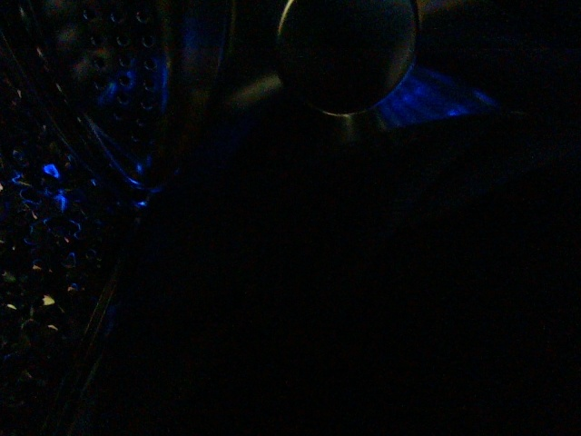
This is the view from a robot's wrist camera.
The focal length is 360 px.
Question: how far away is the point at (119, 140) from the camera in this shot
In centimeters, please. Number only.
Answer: 33.9

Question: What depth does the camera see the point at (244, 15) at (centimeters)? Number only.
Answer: 27.6

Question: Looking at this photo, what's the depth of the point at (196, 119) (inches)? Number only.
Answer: 12.9

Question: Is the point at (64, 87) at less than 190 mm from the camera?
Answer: Nope.

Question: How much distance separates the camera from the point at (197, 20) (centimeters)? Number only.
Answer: 27.8

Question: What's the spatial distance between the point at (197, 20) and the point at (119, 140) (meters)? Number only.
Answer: 0.134

